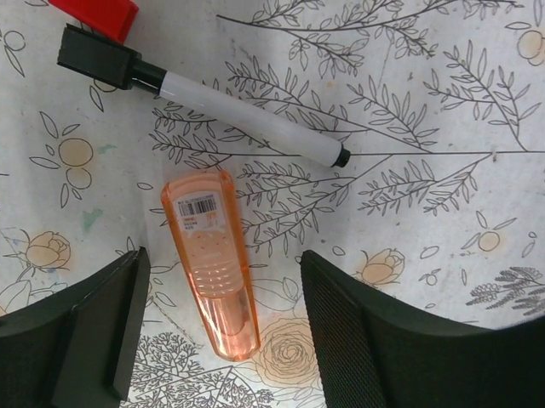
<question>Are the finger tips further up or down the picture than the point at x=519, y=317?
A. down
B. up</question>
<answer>B. up</answer>
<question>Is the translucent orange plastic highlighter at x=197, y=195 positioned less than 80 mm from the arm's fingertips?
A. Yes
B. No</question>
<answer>A. Yes</answer>
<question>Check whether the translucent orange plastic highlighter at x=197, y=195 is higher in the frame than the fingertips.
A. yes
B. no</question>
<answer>A. yes</answer>
